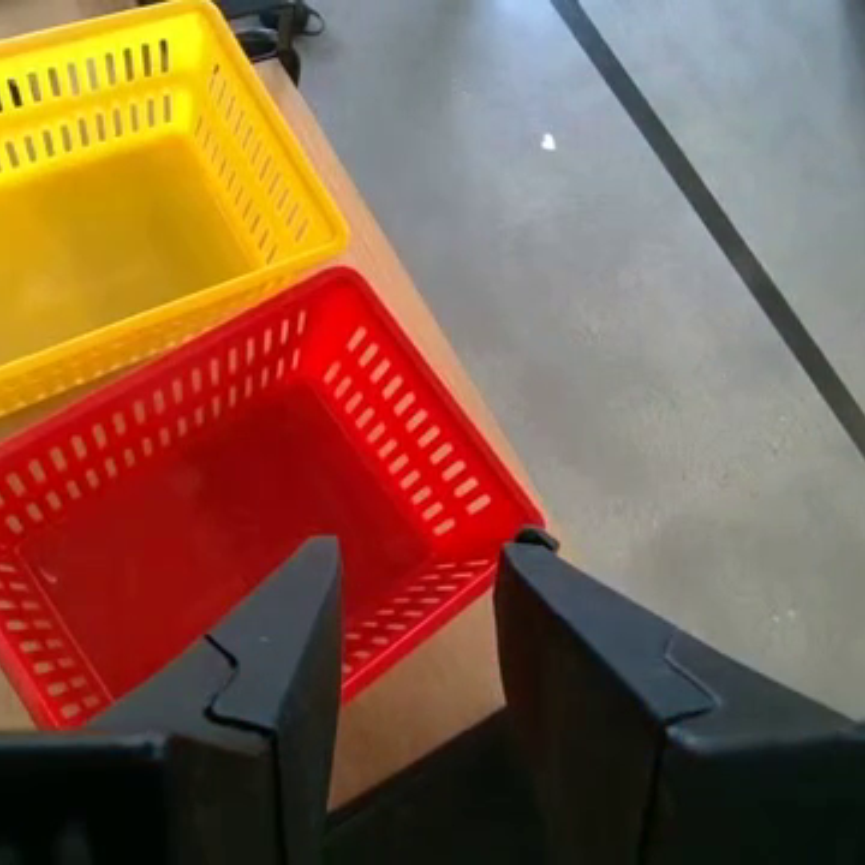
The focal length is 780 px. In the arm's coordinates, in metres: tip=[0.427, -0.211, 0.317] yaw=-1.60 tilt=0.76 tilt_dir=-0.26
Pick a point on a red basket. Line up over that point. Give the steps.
Red basket: pixel (229, 491)
Where the gripper would land: (236, 694)
Gap right in the picture ≈ -0.018 m
Gap up in the picture ≈ 0.065 m
Picture right, in the arm's axes = (cos(yaw), sin(yaw)) = (cos(-1.60), sin(-1.60)) = (-0.029, -1.000)
Picture up, in the arm's axes = (-sin(yaw), cos(yaw)) = (1.000, -0.029)
Move = gap right * picture right + gap up * picture up = -0.018 * (-0.029, -1.000) + 0.065 * (1.000, -0.029) = (0.066, 0.016) m
Goal = tip + move = (0.427, -0.211) + (0.066, 0.016) = (0.493, -0.195) m
Length of the move = sqrt(0.066^2 + 0.016^2) = 0.068 m
Lined up before the move (within 0.02 m)? 0.068 >= 0.02, so no
